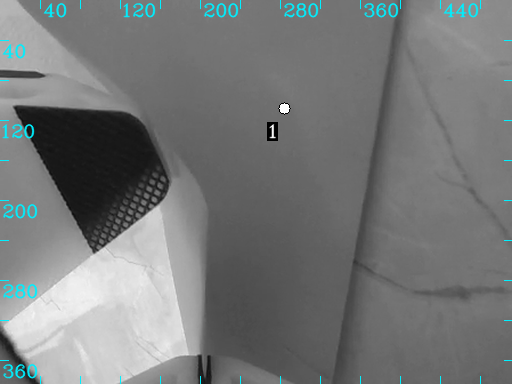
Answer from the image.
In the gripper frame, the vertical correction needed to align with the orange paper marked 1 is 5.6 cm up.
